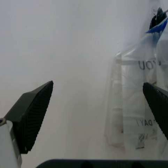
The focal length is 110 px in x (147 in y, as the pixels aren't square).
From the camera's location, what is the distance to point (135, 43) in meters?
0.431

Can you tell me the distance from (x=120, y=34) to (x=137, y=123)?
0.948 ft

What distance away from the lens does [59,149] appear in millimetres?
529

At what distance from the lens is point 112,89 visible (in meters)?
0.456

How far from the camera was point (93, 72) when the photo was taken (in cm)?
46.4

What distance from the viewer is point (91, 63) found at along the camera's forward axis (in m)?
0.458

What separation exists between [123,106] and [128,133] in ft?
0.317

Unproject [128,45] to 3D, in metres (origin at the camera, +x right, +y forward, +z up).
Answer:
(0.178, 0.445, 0.115)

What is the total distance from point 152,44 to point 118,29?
136mm

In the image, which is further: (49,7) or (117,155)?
(117,155)

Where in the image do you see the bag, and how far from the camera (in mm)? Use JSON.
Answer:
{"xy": [133, 99], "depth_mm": 454}

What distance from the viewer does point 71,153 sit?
1.744ft

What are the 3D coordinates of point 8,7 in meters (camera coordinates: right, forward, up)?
(-0.274, 0.422, 0.210)

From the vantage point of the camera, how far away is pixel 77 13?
42.6 cm

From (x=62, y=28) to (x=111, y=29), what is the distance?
187 mm

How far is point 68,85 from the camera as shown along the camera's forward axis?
0.473m
